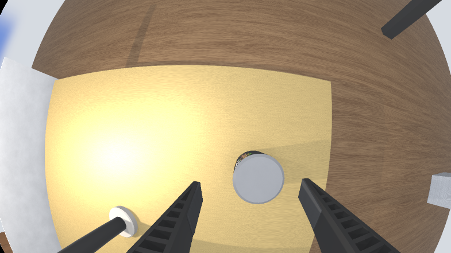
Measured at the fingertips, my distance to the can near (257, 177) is 108 millimeters.
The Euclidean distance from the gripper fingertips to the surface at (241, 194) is 113 millimeters.
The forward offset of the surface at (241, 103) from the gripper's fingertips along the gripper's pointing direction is 244 millimeters.
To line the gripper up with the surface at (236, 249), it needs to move 8 millimeters to the left.
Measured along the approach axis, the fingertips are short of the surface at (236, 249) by 122 millimeters.
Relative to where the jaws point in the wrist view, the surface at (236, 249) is 281 millimeters down.
